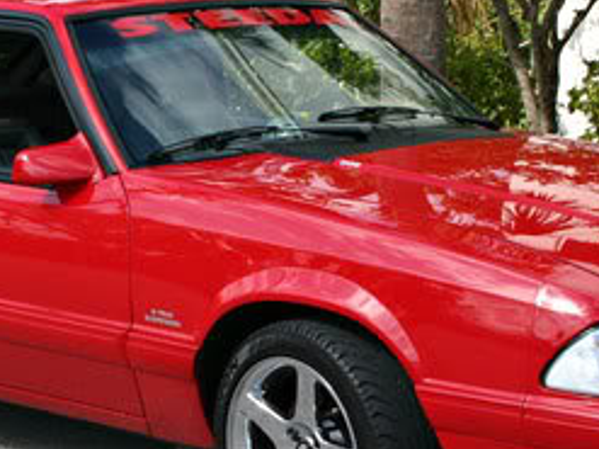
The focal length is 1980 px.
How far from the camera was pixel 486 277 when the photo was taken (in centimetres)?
473

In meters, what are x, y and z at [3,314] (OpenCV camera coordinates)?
(-0.88, 0.27, 5.86)

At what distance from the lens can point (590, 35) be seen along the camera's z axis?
46.2 feet

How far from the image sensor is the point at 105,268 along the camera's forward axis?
557 cm

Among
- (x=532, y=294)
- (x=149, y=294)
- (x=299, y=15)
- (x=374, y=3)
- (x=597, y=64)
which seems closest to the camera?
(x=532, y=294)

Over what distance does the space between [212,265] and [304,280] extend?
1.16 ft

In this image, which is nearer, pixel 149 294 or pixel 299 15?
pixel 149 294

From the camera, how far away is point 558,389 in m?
4.62

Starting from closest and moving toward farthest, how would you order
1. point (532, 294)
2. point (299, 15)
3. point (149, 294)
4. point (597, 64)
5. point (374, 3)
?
point (532, 294)
point (149, 294)
point (299, 15)
point (597, 64)
point (374, 3)

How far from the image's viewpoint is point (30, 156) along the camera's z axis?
559cm

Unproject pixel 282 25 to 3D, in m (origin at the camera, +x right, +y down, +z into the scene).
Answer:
(-0.06, -0.65, 6.46)

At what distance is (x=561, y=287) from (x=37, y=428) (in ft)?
9.03

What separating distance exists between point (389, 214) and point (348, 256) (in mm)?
212

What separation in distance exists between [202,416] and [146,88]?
1.05 m

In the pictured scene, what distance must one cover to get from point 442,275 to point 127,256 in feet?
3.56

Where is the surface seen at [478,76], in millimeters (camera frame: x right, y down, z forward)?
(1299, -1070, 14383)

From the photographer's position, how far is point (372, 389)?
4879 millimetres

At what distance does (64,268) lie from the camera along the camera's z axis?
5.69 meters

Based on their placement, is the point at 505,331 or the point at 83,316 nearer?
the point at 505,331

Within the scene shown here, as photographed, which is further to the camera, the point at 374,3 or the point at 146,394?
the point at 374,3

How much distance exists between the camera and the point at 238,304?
522 centimetres

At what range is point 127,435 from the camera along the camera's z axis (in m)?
6.75

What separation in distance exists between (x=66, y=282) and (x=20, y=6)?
102 cm
